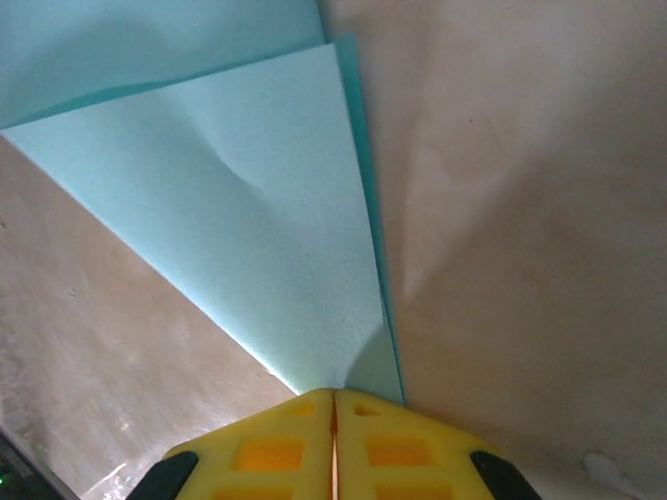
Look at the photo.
Is the camera closer to the point at (45, 117) than to the point at (571, 463)? Yes or no?
No

Is the camera closer to the point at (637, 73) than to the point at (136, 357)? Yes or no?
Yes

Is the camera closer to the point at (467, 139) than to the point at (128, 385)? Yes or no?
Yes

